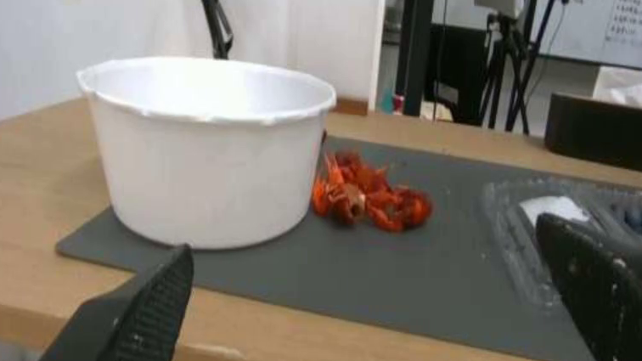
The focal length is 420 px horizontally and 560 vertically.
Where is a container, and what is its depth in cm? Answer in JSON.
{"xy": [210, 142], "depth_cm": 29.2}
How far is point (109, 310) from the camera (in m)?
0.084
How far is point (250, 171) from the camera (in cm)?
31.2
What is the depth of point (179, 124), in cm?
28.5
